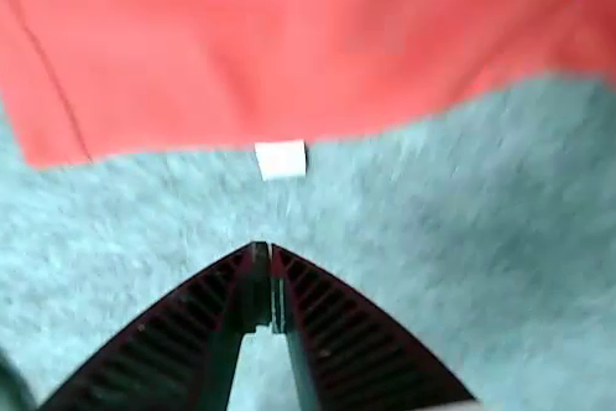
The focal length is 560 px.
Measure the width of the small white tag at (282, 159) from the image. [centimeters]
About 1.6 cm.
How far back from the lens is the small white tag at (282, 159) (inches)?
About 6.9 in.
